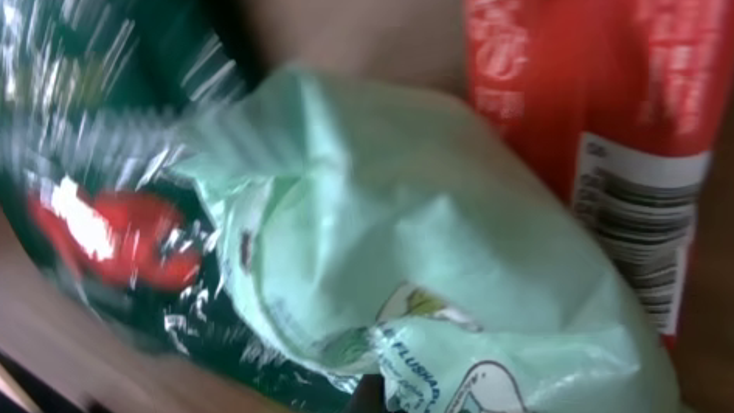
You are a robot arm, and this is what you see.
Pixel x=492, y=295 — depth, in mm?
60 mm
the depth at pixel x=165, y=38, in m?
0.086 m
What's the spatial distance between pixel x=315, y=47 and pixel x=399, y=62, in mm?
16 mm
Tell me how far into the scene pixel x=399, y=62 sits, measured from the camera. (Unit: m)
0.075 m
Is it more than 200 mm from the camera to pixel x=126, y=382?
Yep
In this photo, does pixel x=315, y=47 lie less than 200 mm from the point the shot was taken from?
Yep
